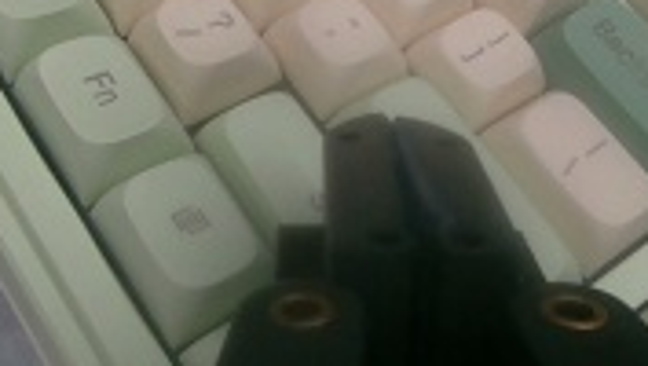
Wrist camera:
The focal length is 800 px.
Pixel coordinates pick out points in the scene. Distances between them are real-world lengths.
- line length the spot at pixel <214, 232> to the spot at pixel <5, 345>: 4 centimetres
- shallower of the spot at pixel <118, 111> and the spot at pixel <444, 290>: the spot at pixel <444, 290>
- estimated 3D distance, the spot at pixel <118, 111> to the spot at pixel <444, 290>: 5 centimetres
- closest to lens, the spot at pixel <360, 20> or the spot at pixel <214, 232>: the spot at pixel <214, 232>
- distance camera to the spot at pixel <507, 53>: 13 centimetres
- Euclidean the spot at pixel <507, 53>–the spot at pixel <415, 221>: 5 centimetres
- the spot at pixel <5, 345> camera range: 12 centimetres
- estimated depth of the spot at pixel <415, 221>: 8 centimetres
